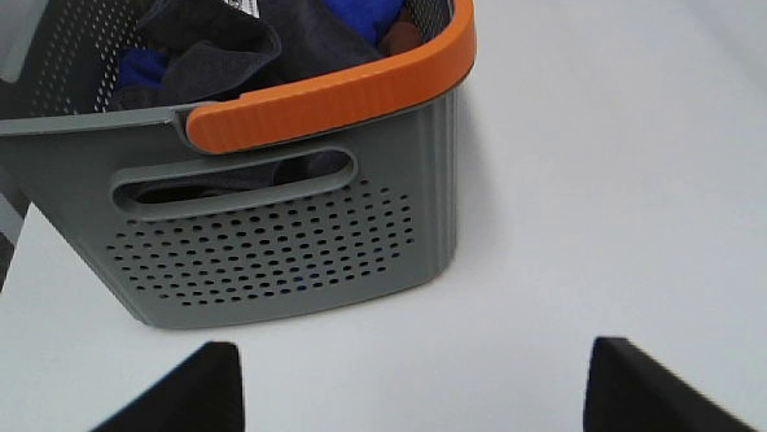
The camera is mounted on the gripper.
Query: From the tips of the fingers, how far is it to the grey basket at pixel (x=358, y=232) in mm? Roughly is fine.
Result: 253 millimetres.
